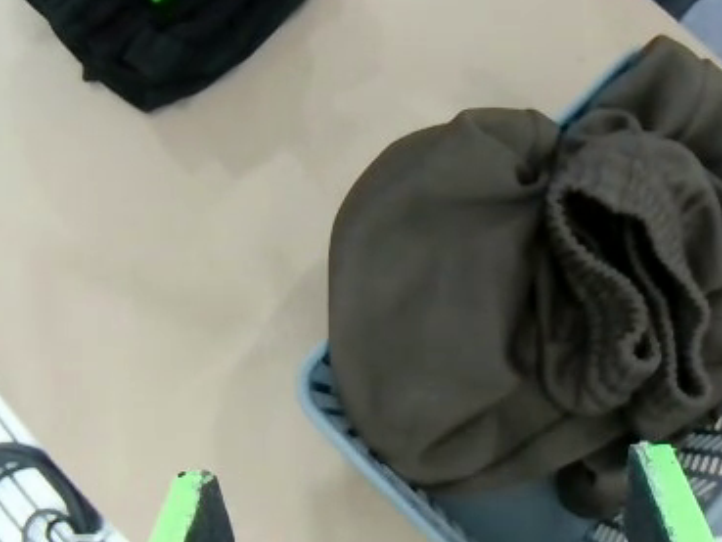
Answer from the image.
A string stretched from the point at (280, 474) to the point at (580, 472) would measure 20.1 cm.
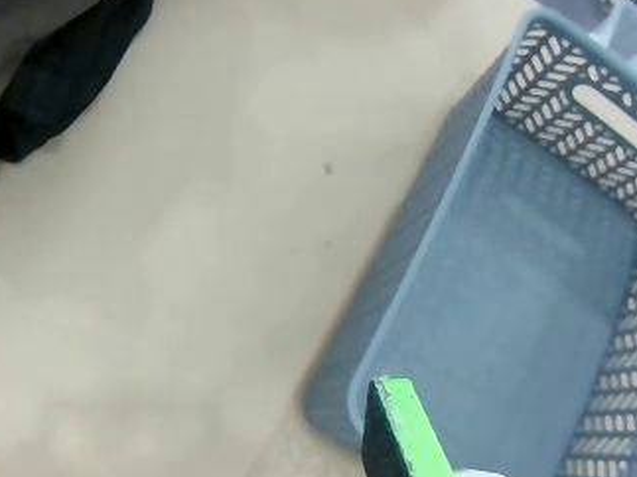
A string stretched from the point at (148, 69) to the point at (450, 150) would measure 21.8 cm.
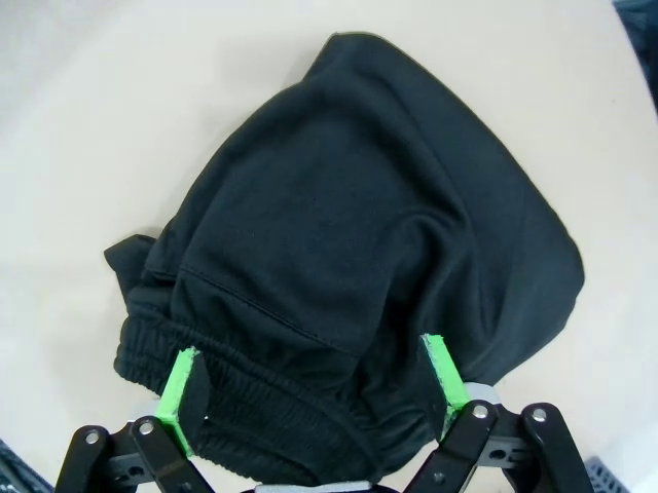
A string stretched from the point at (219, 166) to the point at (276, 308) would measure 5.7 cm.
